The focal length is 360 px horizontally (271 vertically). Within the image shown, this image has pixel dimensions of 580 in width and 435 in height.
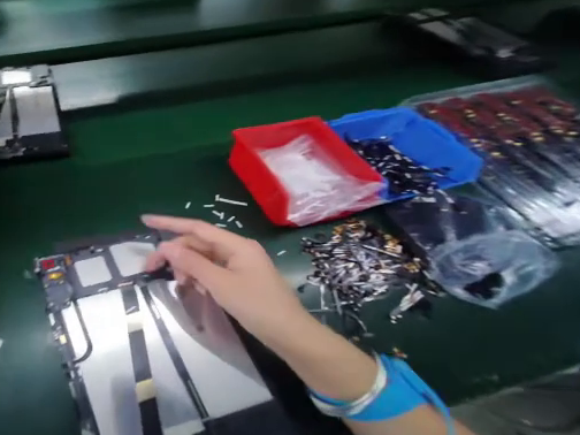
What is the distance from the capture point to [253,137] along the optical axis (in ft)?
1.32

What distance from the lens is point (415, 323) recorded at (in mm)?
425

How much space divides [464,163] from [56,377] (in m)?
0.49

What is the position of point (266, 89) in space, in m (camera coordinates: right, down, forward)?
(-0.027, -0.244, 0.540)

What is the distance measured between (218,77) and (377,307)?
1.490ft

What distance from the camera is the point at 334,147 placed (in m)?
0.44

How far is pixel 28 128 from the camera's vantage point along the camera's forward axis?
1.181 ft

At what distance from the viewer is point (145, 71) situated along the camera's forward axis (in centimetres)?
52.9

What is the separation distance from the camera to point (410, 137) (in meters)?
0.53

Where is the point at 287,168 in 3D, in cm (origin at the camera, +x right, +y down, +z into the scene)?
(-0.2, -7.4, 45.0)

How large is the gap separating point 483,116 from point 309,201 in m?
0.33

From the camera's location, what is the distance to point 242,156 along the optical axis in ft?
1.32

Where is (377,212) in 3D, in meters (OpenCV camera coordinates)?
(0.087, -0.009, 0.482)

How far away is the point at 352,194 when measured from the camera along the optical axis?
0.41 m

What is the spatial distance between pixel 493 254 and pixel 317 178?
165mm

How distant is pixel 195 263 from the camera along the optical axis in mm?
249
